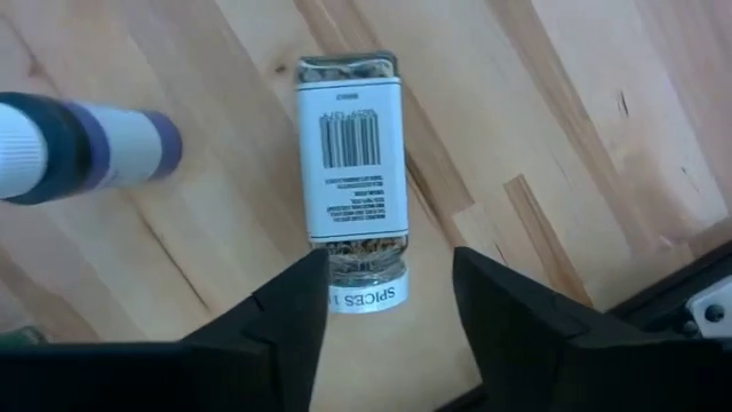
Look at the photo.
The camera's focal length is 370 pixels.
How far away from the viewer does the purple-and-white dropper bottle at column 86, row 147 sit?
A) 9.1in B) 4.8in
B
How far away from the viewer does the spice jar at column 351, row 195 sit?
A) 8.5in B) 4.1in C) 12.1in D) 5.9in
D
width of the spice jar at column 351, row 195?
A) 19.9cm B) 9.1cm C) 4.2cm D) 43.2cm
C
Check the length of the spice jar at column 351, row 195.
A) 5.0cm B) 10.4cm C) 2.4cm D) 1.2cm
B
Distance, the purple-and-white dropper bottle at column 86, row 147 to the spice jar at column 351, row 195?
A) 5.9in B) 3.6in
B
